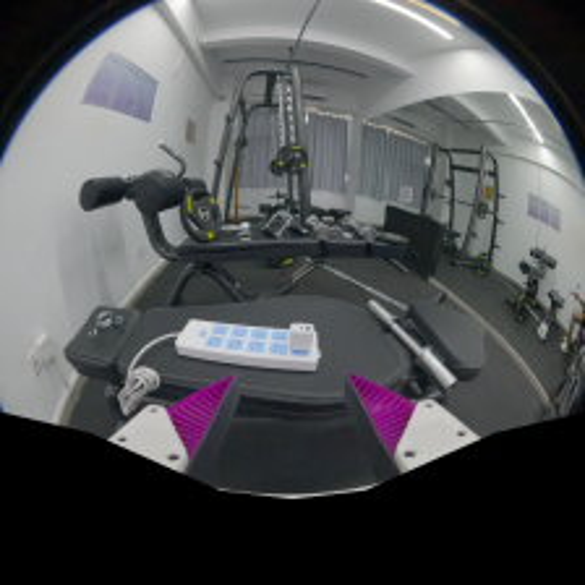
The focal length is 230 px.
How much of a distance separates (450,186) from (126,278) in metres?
5.786

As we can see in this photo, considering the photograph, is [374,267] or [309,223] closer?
[309,223]

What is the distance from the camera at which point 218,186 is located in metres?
2.111

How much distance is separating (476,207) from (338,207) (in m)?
2.905

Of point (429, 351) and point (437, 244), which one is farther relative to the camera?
point (437, 244)

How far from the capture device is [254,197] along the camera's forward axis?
4277 millimetres

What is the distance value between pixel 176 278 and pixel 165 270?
25.0 centimetres

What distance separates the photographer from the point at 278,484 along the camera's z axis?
58.1 centimetres

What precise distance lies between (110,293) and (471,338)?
1865 millimetres

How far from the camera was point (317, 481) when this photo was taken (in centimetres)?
59.8

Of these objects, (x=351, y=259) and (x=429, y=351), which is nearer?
(x=429, y=351)

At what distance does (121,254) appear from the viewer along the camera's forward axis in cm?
125.7

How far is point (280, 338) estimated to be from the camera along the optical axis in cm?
47.9

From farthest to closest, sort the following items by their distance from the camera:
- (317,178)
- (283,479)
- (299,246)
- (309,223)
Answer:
(317,178), (309,223), (299,246), (283,479)

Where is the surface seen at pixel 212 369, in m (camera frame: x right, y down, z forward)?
(-0.159, 0.155, 0.417)

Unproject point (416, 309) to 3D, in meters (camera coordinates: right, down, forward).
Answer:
(0.416, 0.060, 0.687)

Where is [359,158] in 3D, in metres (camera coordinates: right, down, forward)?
(1.356, -2.731, 3.955)

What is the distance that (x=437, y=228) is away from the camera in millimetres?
2085

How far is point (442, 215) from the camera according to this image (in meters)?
4.534

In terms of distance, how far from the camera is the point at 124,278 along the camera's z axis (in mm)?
1318

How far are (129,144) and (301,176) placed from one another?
1.681 m

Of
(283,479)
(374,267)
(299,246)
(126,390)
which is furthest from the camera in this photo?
(374,267)

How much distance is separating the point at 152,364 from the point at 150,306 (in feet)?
4.225
